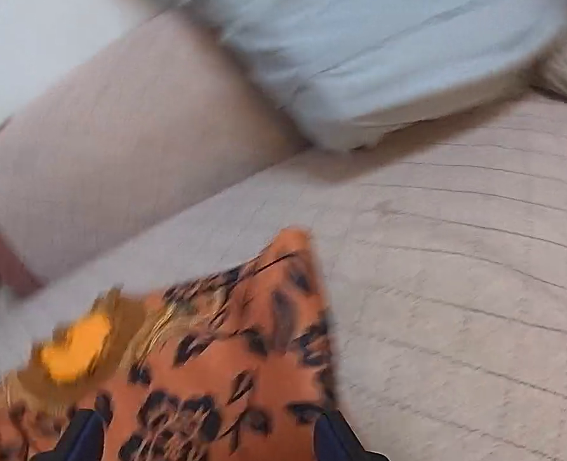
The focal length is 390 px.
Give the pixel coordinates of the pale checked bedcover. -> (x=516, y=306)
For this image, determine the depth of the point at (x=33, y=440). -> 23.3 cm
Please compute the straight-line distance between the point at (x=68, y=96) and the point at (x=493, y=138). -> 48.8 cm
